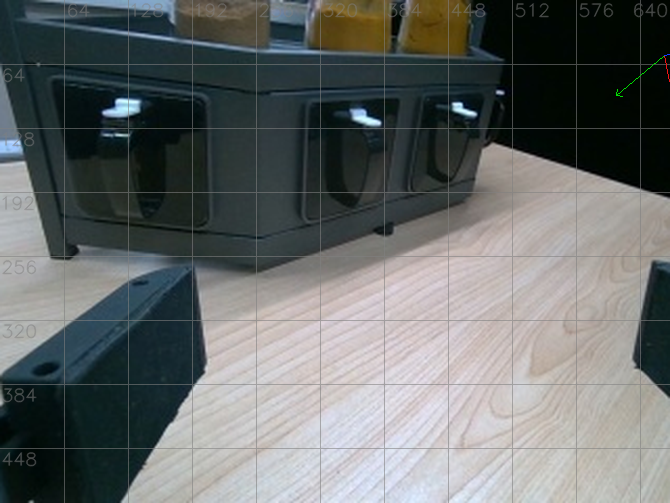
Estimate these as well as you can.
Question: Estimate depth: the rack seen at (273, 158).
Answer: 0.309 metres

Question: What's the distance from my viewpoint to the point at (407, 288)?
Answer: 0.351 metres

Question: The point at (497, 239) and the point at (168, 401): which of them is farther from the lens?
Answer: The point at (497, 239)

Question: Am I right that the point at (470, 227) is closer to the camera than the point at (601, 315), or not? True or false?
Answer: False

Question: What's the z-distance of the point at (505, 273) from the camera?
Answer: 0.382 metres

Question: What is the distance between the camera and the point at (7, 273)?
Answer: 0.330 metres

